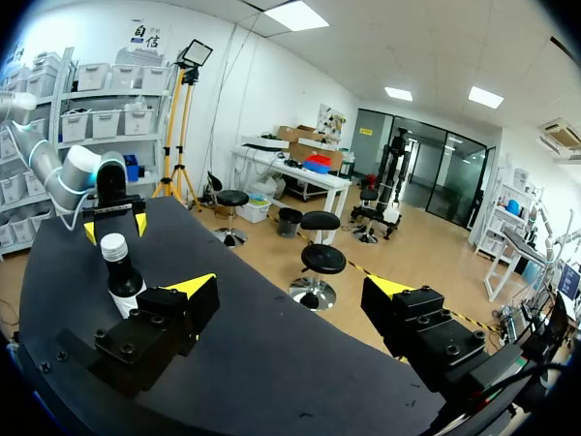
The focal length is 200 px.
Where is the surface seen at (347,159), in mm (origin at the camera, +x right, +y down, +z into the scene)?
(1132, -1164, 3851)

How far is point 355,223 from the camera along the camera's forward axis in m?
2.943

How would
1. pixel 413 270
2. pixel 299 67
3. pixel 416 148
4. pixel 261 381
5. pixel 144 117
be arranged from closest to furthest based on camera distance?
pixel 261 381, pixel 144 117, pixel 413 270, pixel 299 67, pixel 416 148

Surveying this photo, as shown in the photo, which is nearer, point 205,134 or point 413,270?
point 413,270

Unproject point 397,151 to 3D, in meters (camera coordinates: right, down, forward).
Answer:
(1.440, -0.879, 2.372)

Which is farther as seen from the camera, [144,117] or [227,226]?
[227,226]

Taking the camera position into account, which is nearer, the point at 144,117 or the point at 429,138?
the point at 144,117

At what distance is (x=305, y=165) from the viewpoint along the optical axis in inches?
82.39

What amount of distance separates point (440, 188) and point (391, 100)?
95.43 inches

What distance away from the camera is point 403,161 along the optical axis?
8.084 ft

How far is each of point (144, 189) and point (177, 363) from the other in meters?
2.260

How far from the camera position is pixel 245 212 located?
7.914 ft

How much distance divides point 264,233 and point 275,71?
8.042ft

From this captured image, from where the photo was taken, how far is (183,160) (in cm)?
219.8

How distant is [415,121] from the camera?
394.4cm

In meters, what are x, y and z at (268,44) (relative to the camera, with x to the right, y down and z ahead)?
(-0.335, -2.578, 2.211)

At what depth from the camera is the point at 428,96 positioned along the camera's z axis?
268.3 centimetres

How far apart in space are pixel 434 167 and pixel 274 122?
385.0cm

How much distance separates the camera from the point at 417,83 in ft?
7.813

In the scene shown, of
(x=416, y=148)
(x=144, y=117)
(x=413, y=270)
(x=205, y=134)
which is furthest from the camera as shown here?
(x=416, y=148)

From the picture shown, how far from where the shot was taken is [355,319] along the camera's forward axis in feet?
4.238

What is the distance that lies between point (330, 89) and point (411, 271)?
12.439ft

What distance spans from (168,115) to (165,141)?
0.274 m
